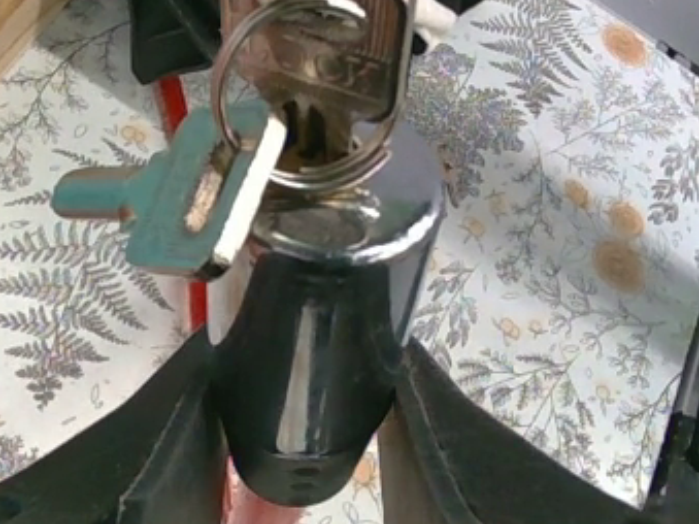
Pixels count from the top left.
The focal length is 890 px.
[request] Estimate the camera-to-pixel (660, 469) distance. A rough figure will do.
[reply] About 53 cm from the camera.
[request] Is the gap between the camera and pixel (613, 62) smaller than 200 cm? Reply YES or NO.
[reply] YES.
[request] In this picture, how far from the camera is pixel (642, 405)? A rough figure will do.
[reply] It's roughly 54 cm from the lens.
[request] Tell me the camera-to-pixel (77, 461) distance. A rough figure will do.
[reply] Roughly 9 cm.
